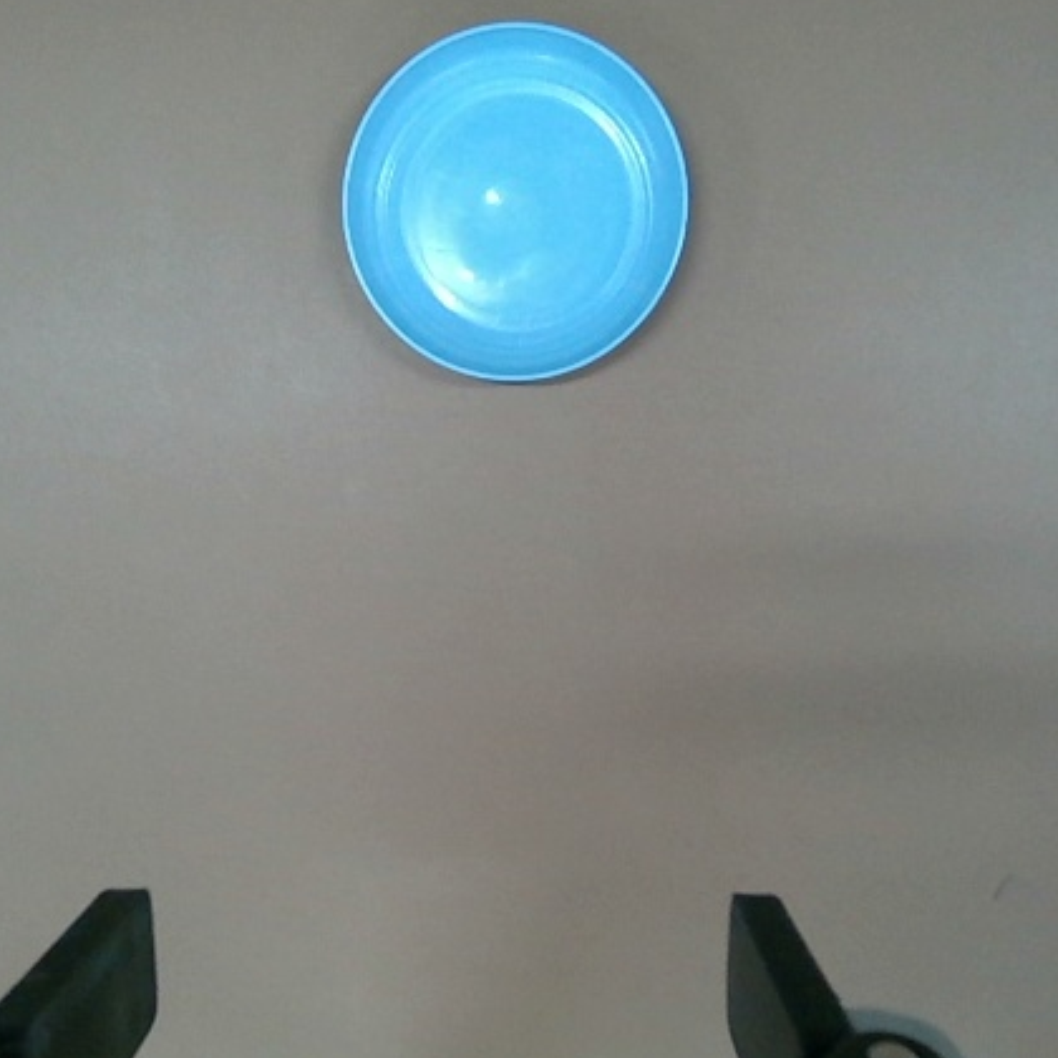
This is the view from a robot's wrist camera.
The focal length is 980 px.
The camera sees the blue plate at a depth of 0.574 m.
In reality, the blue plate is 0.199 m wide.
